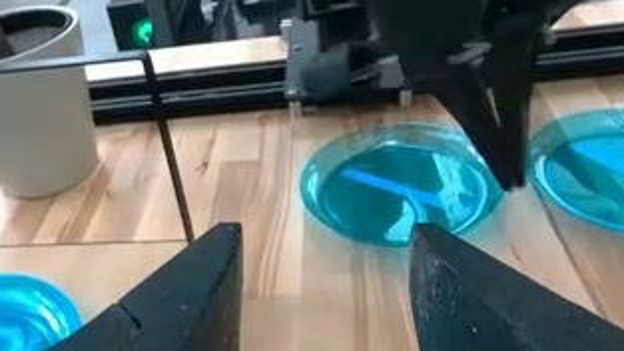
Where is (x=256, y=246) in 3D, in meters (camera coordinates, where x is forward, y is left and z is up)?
(0.482, 0.042, -0.052)

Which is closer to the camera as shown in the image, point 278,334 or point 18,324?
point 18,324

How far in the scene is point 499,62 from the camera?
31.6cm

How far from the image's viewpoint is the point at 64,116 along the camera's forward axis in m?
0.538

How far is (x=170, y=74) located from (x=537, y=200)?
1.348 ft

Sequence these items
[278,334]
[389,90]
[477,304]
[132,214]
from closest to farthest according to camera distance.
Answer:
[477,304]
[278,334]
[132,214]
[389,90]

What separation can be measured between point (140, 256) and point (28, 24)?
10.58 inches

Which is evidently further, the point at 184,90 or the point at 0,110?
the point at 184,90

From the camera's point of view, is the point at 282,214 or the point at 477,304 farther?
the point at 282,214

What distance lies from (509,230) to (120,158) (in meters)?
0.353

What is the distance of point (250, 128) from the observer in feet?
2.034

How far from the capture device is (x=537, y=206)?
1.579 feet

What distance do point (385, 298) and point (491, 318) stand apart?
13.95 inches

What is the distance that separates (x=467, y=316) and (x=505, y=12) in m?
0.249

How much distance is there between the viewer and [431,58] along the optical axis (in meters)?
0.319

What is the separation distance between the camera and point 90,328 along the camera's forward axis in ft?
0.224

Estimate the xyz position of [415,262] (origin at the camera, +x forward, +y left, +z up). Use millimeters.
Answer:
(102, -16, -13)

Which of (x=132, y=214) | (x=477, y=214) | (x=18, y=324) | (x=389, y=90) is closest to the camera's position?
(x=18, y=324)

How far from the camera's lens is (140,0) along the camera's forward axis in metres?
1.995

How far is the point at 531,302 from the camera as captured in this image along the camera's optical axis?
78 mm

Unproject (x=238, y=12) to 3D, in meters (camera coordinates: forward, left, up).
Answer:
(2.546, 0.298, 0.651)

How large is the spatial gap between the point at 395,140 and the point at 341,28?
0.130 meters

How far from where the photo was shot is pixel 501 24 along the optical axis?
0.304 meters
